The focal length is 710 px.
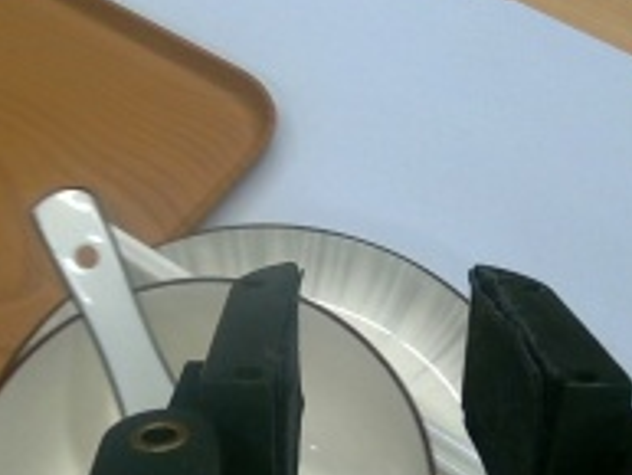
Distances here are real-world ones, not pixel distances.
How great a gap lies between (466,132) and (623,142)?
7.9cm

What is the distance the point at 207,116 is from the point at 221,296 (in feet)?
0.483

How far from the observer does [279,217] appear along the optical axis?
30.0 cm

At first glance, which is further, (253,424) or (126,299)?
(126,299)

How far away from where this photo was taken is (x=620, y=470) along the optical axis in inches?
2.88

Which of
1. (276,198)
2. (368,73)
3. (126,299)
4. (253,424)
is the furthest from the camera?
(368,73)

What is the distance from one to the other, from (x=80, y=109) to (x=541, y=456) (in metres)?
0.288

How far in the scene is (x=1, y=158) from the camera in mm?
301

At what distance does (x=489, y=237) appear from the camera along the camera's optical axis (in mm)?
306

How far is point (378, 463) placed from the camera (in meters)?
0.193

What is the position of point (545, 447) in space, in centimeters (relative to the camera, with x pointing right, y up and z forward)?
(2.5, -2.2, 7.4)

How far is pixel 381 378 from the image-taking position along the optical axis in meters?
0.188

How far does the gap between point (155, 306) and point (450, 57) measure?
235mm

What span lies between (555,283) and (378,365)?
13.8 cm

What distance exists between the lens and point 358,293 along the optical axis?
26.6cm

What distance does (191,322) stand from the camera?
0.653 feet

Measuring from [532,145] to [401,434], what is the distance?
199 mm

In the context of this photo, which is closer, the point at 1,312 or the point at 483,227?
the point at 1,312

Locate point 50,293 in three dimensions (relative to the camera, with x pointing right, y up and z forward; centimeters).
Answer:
(-9.9, -2.1, 26.7)

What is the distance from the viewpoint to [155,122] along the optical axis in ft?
1.053

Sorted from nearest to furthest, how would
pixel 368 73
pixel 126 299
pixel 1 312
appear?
pixel 126 299
pixel 1 312
pixel 368 73

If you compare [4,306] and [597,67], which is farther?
[597,67]

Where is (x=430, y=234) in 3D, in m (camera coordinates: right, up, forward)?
(0.049, 0.001, 0.304)
